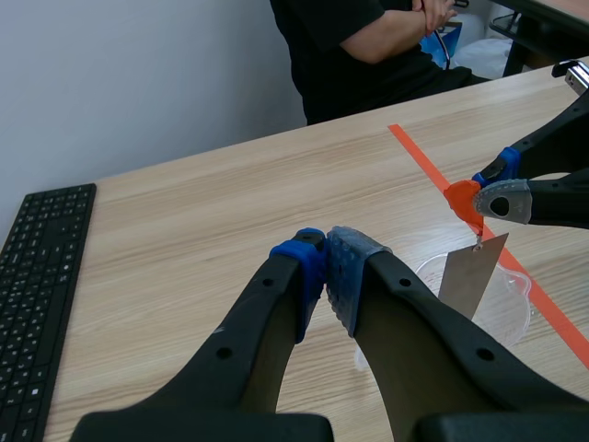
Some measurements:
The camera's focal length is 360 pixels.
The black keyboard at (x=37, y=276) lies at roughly 472mm from the camera.
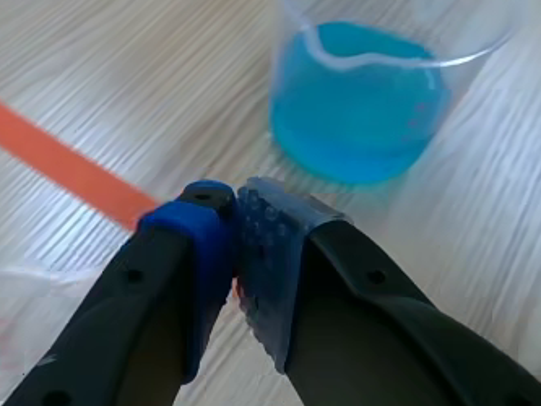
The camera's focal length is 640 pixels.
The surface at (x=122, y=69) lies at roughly 321mm from the camera.
